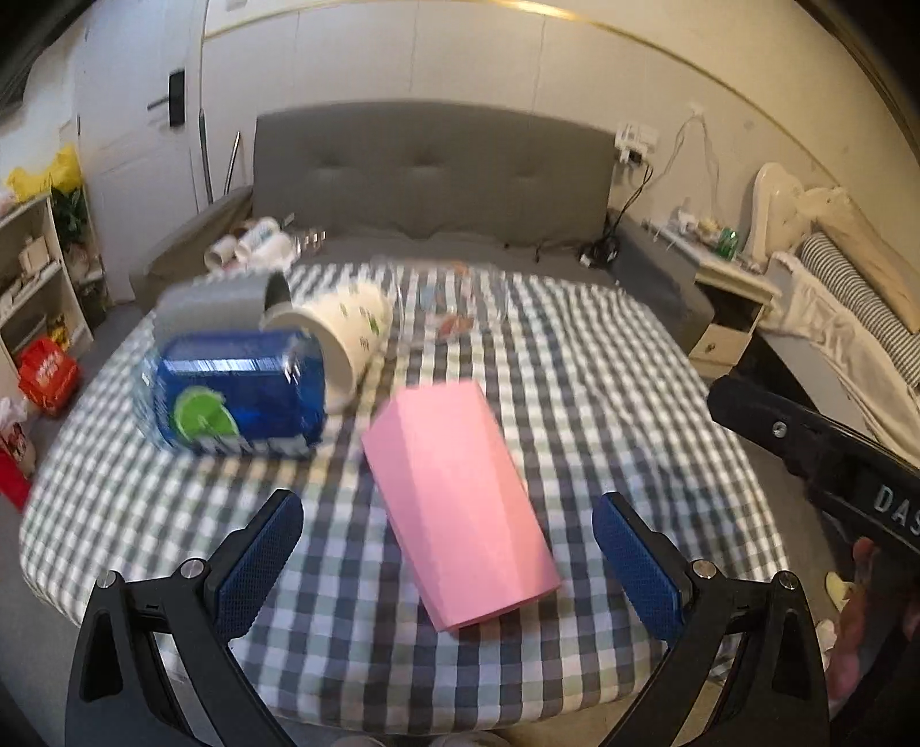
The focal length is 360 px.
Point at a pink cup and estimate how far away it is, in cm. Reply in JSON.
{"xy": [460, 505], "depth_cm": 12.7}
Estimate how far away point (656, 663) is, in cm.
11.4
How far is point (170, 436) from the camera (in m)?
0.15
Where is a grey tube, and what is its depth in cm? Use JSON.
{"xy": [213, 304], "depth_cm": 19.6}
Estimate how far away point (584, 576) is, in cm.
15.5
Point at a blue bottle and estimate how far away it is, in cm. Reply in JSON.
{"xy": [229, 397], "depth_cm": 15.1}
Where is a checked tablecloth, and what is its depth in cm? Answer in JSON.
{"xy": [604, 403], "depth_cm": 24.6}
